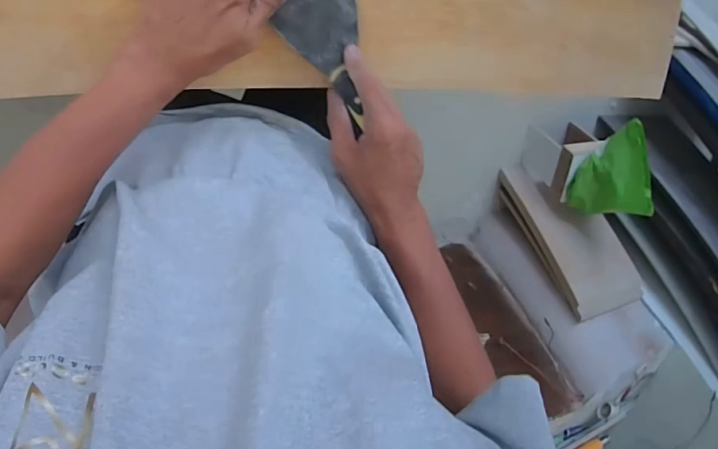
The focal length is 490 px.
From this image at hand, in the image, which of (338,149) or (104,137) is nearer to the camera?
(104,137)

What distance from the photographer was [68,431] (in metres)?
0.18

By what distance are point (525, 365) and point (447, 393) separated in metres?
1.05

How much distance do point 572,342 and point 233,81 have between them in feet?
4.54

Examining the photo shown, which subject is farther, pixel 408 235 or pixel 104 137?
pixel 408 235

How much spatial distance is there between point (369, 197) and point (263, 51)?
0.17m

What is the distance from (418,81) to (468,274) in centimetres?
137.6

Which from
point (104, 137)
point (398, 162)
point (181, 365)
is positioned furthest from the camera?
point (398, 162)

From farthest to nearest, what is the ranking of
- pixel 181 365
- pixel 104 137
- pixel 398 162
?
1. pixel 398 162
2. pixel 104 137
3. pixel 181 365

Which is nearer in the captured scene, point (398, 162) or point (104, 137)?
point (104, 137)

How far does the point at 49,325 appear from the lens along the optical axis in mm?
237

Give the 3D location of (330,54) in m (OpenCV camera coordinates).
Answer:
(-0.023, -0.164, 0.455)

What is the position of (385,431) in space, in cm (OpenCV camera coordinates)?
(2.1, 11.3, 25.2)

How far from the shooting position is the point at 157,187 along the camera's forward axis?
0.37m

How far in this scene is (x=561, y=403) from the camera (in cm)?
130.5

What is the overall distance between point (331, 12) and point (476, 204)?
4.849 feet

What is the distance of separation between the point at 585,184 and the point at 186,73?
1.49m

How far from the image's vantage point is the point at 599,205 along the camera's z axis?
61.30 inches

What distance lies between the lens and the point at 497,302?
64.71 inches

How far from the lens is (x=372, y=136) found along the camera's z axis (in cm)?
44.7

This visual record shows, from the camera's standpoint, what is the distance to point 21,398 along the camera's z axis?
0.19 meters

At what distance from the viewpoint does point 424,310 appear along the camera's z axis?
0.47 metres

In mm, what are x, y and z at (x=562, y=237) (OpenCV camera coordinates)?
(727, 63, 1613)
